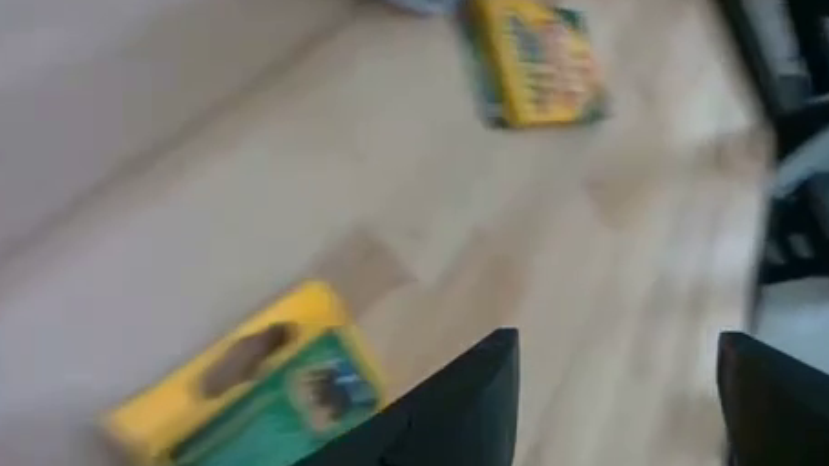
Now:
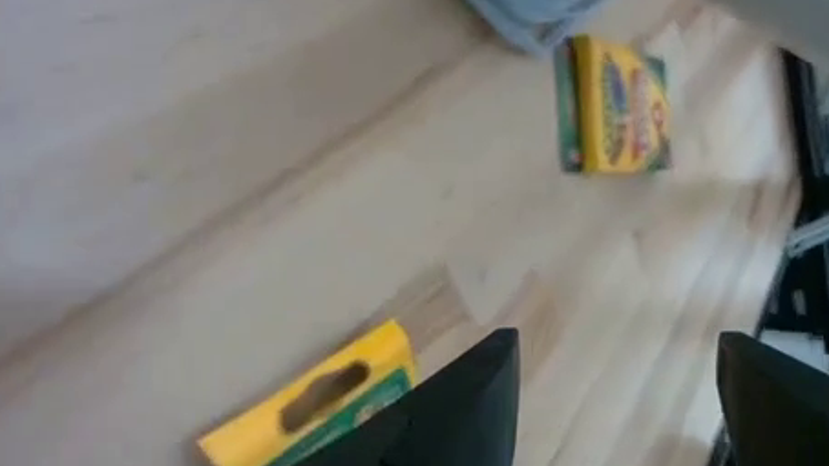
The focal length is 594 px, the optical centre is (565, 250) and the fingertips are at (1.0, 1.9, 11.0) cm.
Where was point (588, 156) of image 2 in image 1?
[512, 111]
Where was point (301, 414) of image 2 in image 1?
[220, 380]
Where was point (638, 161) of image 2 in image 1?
[571, 110]
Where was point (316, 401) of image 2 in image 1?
[237, 366]
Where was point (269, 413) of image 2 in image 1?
[184, 382]
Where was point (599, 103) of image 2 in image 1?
[511, 56]
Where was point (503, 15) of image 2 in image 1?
out of view
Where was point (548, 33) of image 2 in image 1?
out of view
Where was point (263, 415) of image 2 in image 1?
[178, 385]
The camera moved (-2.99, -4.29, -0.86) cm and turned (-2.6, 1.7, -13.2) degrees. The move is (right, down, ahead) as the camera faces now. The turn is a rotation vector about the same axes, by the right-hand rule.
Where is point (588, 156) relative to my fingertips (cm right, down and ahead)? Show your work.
In image 1: (512, 111)
Lens distortion: small
With the camera's turn undone = (512, 111) rotated by (2.6, -1.7, 13.2) degrees = (530, 71)
Parallax in y = 71 - 156 = -85 px
Pixels from centre = 71 - 250 = -179 px
Depth = (focal length · move down - pixels from centre · move ahead) / parallax = (594 · (-4.29) - (-179) · (-0.86)) / (-85) = (-2548.26 - 153.94) / (-85) = -2702.2 / (-85) = 31.8 cm
Right of the camera = (x - centre x) · depth / focal length = (588 - 565) · 31.8 / 594 = 1.2 cm
Down from the camera = (y - centre y) · depth / focal length = (156 - 250) · 31.8 / 594 = -5.0 cm
From the fingertips = (right, down, depth) - fingertips = (1.2, -5.0, 31.8) - (1.0, 1.9, 11.0) = (0.2, -6.9, 20.8) cm
Between the fingers? no
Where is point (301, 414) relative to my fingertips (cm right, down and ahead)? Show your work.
In image 1: (220, 380)
Lens distortion: small
With the camera's turn undone = (220, 380) rotated by (2.6, -1.7, 13.2) degrees = (180, 269)
Parallax in y = 269 - 414 = -145 px
Pixels from centre = 269 - 250 = 19 px
Depth = (focal length · move down - pixels from centre · move ahead) / parallax = (594 · (-4.29) - 19 · (-0.86)) / (-145) = (-2548.26 - (-16.34)) / (-145) = -2531.92 / (-145) = 17.5 cm
Right of the camera = (x - centre x) · depth / focal length = (301 - 565) · 17.5 / 594 = -7.8 cm
Down from the camera = (y - centre y) · depth / focal length = (414 - 250) · 17.5 / 594 = 4.8 cm
From the fingertips = (right, down, depth) - fingertips = (-7.8, 4.8, 17.5) - (1.0, 1.9, 11.0) = (-8.8, 2.9, 6.5) cm
Between the fingers? no
